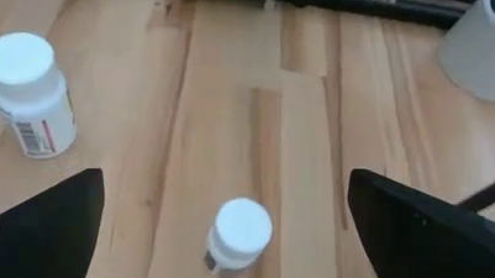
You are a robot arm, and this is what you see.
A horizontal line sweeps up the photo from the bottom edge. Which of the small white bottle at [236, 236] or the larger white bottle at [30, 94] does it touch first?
The small white bottle
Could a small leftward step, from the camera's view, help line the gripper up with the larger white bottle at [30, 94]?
Yes
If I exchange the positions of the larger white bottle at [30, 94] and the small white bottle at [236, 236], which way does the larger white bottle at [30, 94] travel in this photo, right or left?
Right
